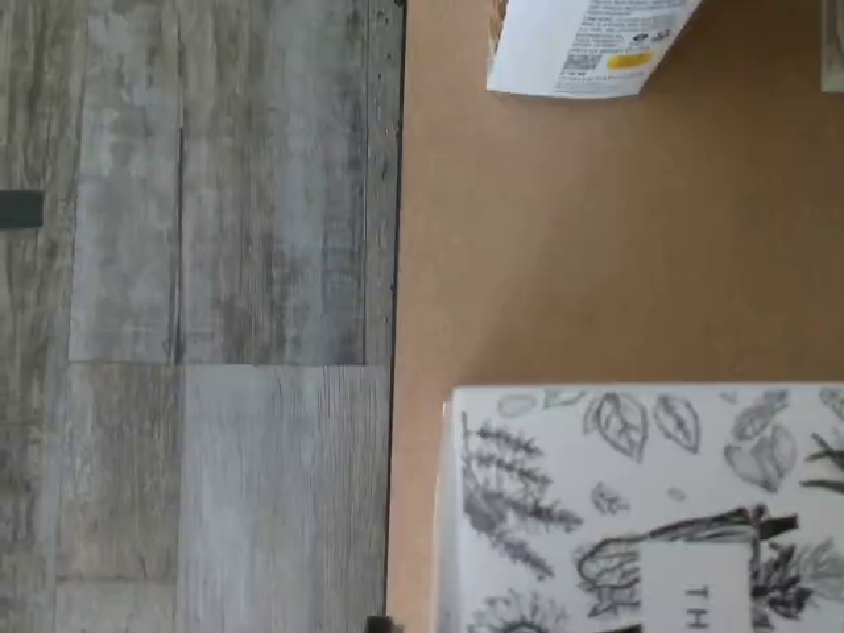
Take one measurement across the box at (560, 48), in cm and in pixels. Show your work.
Real span ≈ 5.9 cm
Edges: (489, 48), (669, 48)
Span in the image = 669 - 489 = 180 px
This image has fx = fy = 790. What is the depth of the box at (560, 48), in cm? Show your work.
Depth = focal length · real span / span in the image = 790 · 5.9 / 180 = 25.9 cm
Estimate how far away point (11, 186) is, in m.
0.374
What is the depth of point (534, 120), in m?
0.304
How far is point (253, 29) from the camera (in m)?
0.384
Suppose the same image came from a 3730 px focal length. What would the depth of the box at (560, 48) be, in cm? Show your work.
Depth = focal length · real span / span in the image = 3730 · 5.9 / 180 = 122.3 cm
